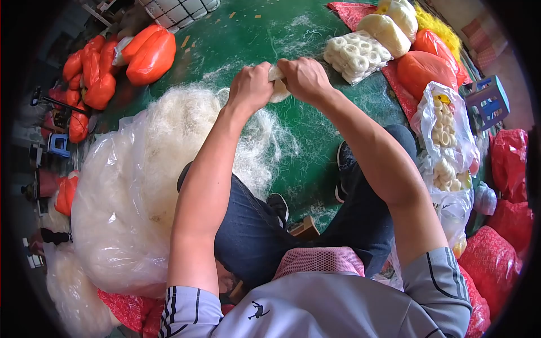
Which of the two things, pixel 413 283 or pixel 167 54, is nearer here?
pixel 413 283

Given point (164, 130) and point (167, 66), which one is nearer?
point (164, 130)

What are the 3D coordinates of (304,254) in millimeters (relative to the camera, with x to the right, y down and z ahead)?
(63, 181, 335)

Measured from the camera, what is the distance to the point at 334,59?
761 mm

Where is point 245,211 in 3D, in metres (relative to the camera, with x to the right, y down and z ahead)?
(-0.064, 0.090, 0.362)

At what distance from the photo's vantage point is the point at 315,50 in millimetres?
838

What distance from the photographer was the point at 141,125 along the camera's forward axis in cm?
61.5

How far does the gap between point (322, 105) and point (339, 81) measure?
2.343ft

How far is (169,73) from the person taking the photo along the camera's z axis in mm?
979

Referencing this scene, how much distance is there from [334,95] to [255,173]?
517 mm

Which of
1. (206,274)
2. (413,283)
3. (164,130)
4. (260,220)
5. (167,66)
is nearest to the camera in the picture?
(413,283)

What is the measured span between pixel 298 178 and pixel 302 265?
52.6cm

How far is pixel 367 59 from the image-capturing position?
0.66m

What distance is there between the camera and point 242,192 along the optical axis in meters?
0.38

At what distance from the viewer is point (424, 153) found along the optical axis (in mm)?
716

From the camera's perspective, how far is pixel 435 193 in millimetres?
612

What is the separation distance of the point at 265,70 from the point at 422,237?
15.16 inches

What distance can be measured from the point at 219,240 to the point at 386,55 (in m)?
1.11

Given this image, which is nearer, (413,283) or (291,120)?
(413,283)

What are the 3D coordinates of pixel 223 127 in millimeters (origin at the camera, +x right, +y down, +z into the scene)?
(-86, -71, 276)

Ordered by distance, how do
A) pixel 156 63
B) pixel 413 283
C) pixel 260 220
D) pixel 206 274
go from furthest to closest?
pixel 156 63 → pixel 260 220 → pixel 206 274 → pixel 413 283

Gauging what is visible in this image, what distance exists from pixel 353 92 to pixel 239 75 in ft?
2.50

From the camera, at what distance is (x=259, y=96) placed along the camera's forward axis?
0.967 ft
